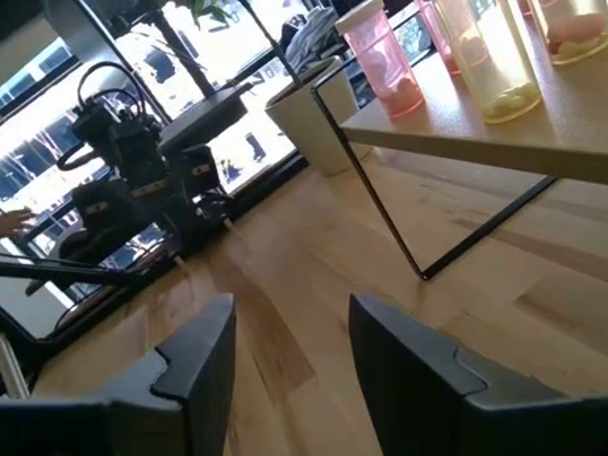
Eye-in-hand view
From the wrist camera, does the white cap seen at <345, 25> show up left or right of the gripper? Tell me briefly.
Hmm, right.
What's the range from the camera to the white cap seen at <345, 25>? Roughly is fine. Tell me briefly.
0.22 m.
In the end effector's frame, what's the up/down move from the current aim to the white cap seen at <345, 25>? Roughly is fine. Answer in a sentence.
That's 0.08 m up, gripper frame.
